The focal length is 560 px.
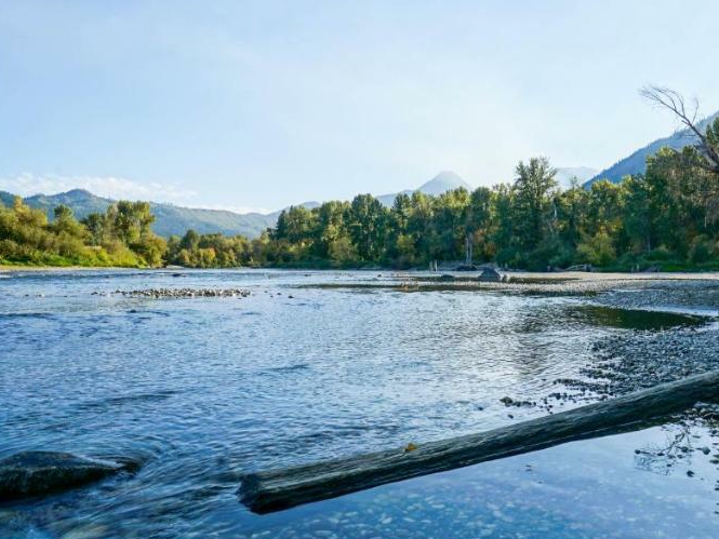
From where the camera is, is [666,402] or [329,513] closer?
[329,513]

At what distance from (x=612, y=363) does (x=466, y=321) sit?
12218 millimetres

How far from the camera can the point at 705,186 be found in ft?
172

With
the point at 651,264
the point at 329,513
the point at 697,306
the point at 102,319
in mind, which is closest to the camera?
the point at 329,513

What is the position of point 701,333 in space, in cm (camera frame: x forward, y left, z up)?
(1683, -1136, -214)

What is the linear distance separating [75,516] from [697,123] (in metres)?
46.9

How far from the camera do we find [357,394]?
12.8 m

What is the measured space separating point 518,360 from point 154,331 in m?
16.9

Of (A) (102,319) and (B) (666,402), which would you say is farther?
(A) (102,319)

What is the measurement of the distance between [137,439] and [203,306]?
3086 cm

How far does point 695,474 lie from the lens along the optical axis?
269 inches

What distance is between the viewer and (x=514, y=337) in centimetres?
1982

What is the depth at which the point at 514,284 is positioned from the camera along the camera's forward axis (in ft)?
184

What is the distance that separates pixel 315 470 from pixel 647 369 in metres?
8.82

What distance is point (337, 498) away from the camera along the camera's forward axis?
740cm

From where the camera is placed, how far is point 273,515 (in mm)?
7067

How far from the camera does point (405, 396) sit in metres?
12.3

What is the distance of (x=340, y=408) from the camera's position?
11.7m

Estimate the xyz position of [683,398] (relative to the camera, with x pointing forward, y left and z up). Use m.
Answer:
(9.58, -6.13, -2.44)

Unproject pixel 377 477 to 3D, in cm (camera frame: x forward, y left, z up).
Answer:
(768, -31, -288)

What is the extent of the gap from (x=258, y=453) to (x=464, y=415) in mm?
3729

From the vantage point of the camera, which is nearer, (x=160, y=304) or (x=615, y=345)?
(x=615, y=345)

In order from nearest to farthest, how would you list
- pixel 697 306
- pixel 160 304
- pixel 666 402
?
pixel 666 402 < pixel 697 306 < pixel 160 304
